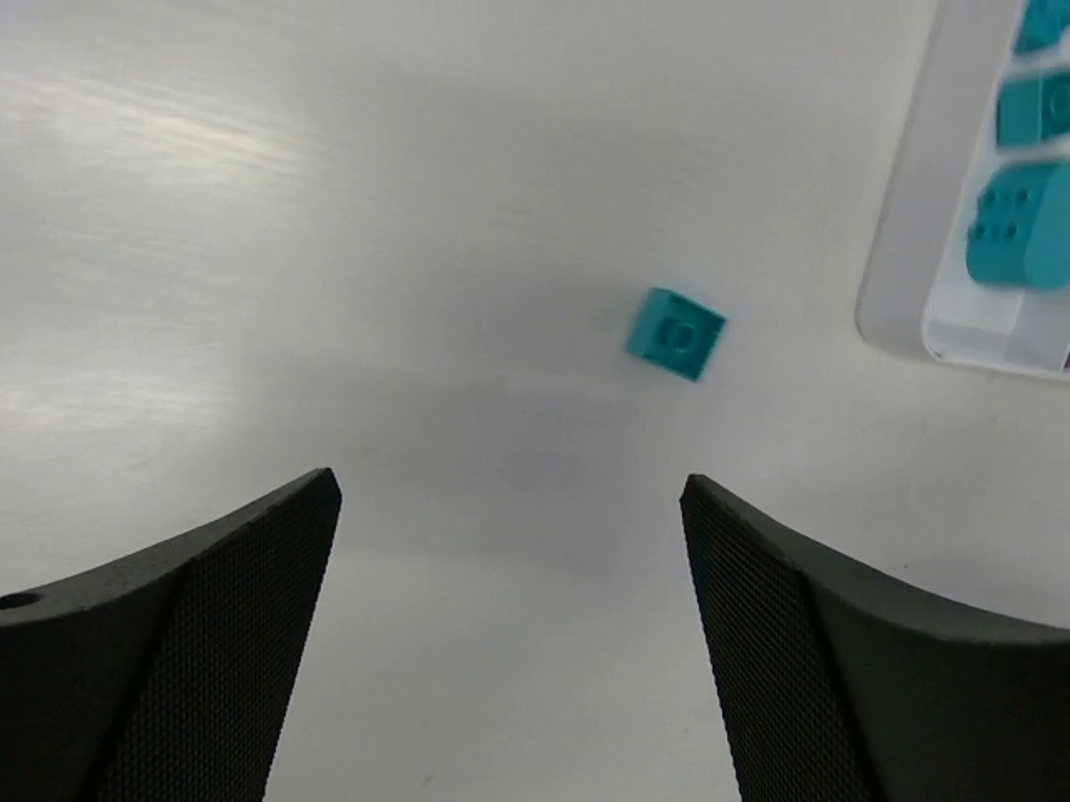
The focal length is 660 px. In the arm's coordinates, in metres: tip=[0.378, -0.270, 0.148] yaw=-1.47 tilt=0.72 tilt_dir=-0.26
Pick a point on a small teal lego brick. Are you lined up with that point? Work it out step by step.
Small teal lego brick: at (1034, 104)
Spot straight below the gripper: (428, 380)
Error right in the picture: about 0.274 m
Error up in the picture: about 0.122 m
Picture right, in the arm's axes = (cos(yaw), sin(yaw)) = (cos(-1.47), sin(-1.47)) = (0.101, -0.995)
Picture up, in the arm's axes = (-sin(yaw), cos(yaw)) = (0.995, 0.101)
Move = error right * picture right + error up * picture up = 0.274 * (0.101, -0.995) + 0.122 * (0.995, 0.101) = (0.149, -0.260) m
Target = tip + move = (0.378, -0.270) + (0.149, -0.260) = (0.527, -0.530) m
Length of the move = sqrt(0.149^2 + (-0.260)^2) = 0.300 m
Lined up (within 0.02 m)? 0.300 >= 0.02, so no
